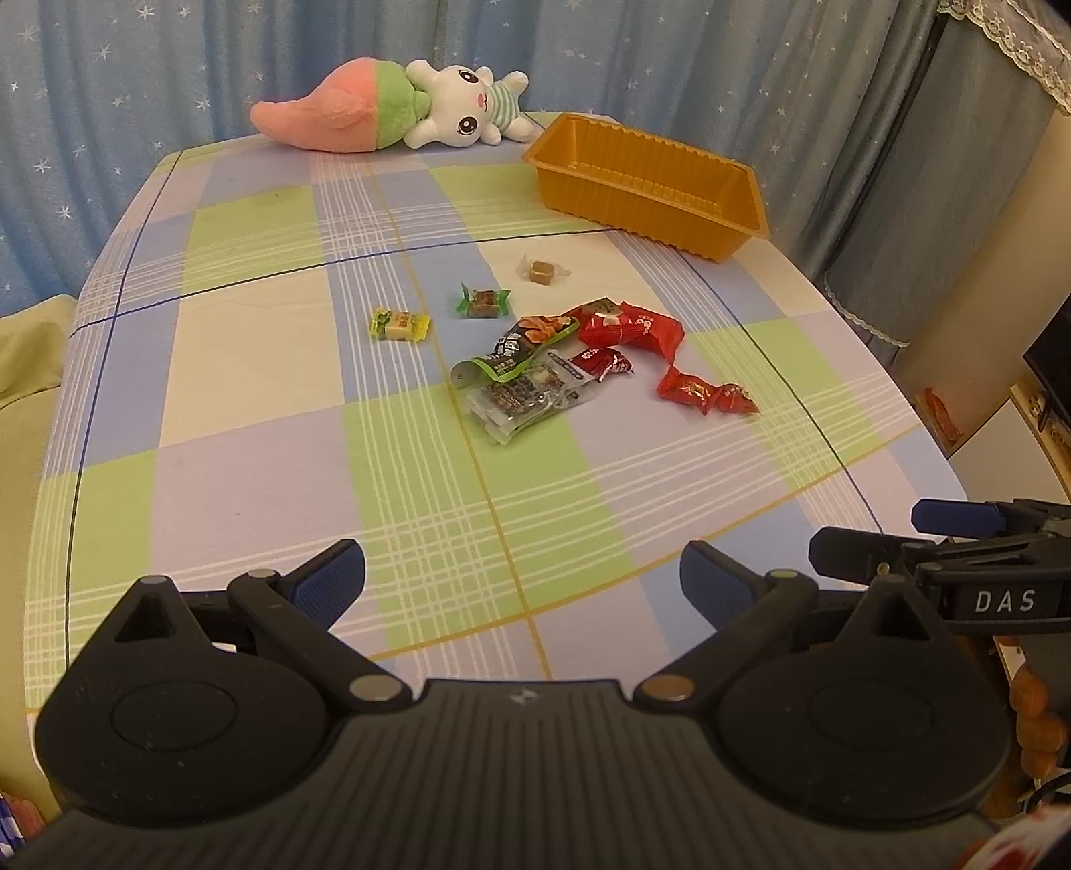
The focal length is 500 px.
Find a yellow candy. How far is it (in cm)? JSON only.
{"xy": [399, 325], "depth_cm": 37.7}
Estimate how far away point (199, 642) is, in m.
0.06
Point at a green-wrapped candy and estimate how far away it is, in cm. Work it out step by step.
Position in the image: (482, 301)
Edge pixels: (458, 300), (510, 307)
Size in pixels = sqrt((510 - 458)^2 + (307 - 300)^2) = 52 px
Actual size ≈ 4.3 cm
Distance = focal length * actual size / size in pixels = 500 * 4.3 / 52 = 41.3 cm
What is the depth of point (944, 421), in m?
1.25
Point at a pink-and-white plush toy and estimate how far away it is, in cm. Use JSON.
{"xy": [401, 107], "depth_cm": 52.7}
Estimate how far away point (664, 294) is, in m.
0.47
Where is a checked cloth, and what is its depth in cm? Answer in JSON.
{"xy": [267, 436], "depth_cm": 31.3}
